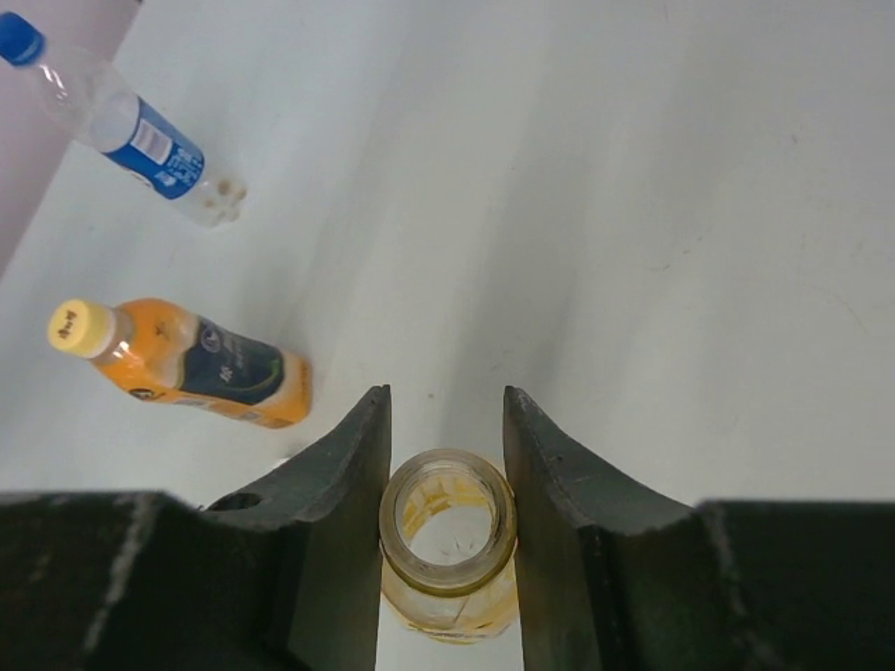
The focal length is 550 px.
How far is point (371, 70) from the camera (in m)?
0.579
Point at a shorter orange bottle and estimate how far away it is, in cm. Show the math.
Location: (165, 355)
Opposite edges: (164, 402), (199, 316)
Size in the image = √((199 − 164)² + (402 − 316)²) = 93 px
True size ≈ 5.8 cm
Distance from the camera = focal length × true size ÷ size in the image = 550 × 5.8 ÷ 93 = 34.3 cm
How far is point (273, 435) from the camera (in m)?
0.486
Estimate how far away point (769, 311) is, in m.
0.399
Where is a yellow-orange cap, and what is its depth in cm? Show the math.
Location: (81, 325)
Opposite edges: (50, 320), (110, 335)
Size in the image = √((110 − 50)² + (335 − 320)²) = 62 px
True size ≈ 3.3 cm
Distance from the camera = focal length × true size ÷ size in the image = 550 × 3.3 ÷ 62 = 29.3 cm
